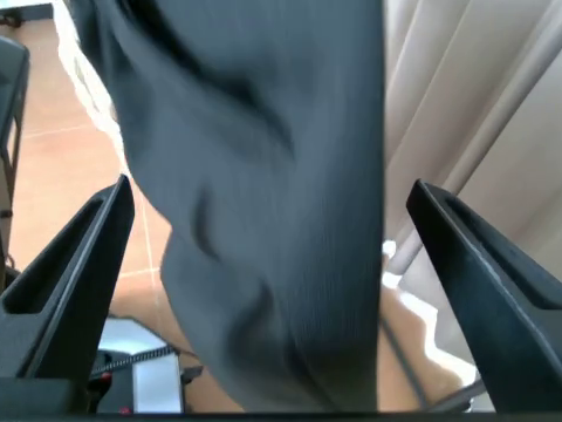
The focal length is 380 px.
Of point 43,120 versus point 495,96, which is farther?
point 43,120

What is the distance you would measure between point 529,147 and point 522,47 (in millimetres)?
194

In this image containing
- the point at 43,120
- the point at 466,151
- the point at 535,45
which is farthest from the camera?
the point at 43,120

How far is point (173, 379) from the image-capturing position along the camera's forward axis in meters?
0.82

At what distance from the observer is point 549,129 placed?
729mm

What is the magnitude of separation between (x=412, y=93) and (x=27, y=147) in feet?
5.08

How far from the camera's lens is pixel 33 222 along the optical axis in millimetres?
1316

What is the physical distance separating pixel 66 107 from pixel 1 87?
58.89 inches

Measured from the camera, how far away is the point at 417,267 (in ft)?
3.90

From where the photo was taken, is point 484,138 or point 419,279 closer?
point 484,138

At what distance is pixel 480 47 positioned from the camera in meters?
0.81

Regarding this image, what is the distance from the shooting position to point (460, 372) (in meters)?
1.15

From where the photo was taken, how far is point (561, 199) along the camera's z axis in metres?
0.75

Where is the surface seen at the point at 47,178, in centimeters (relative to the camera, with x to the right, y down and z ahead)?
(-95.6, -13.2, 145.1)

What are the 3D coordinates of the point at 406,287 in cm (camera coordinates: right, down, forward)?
(40.8, 25.1, 127.4)

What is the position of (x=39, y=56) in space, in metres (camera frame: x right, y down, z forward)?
(-1.345, -0.860, 1.960)

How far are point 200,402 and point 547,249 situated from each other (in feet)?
2.77

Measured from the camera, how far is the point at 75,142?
1.58 meters

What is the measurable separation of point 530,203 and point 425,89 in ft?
1.18

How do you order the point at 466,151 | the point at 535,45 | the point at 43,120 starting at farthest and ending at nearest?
the point at 43,120 → the point at 466,151 → the point at 535,45

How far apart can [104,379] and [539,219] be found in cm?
99.6

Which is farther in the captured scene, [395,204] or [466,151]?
[395,204]

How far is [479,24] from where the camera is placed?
31.15 inches
